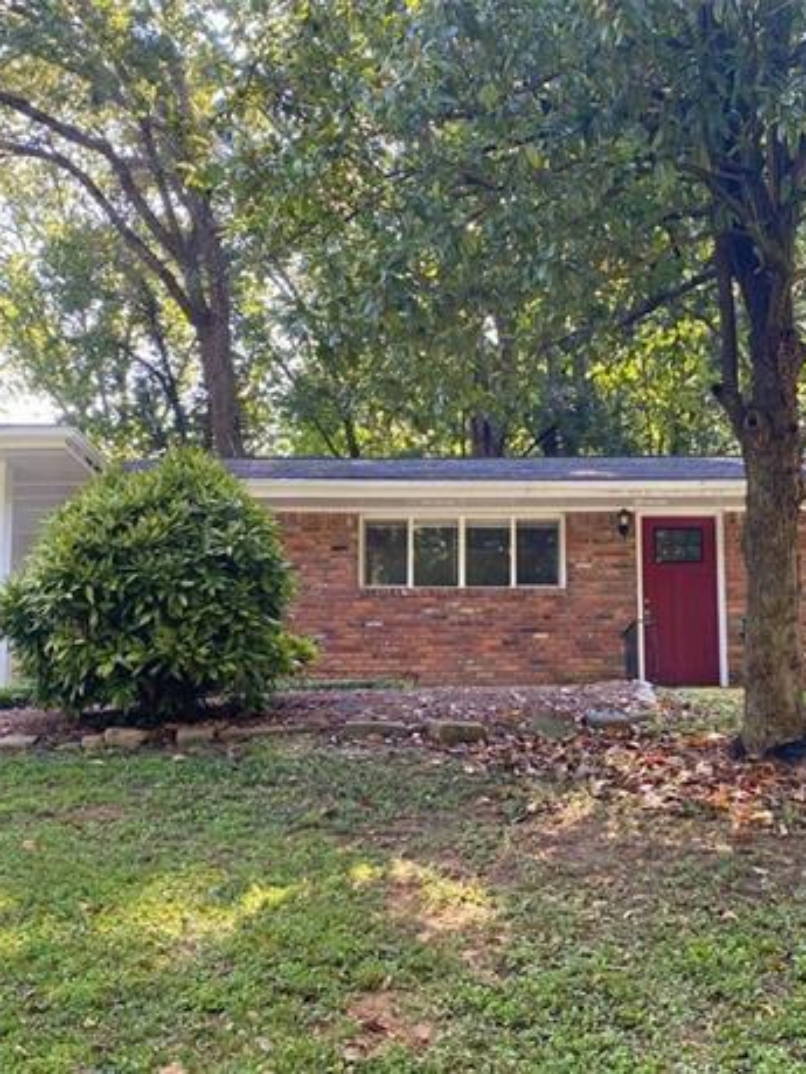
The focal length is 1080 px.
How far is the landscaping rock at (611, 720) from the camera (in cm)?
760.9
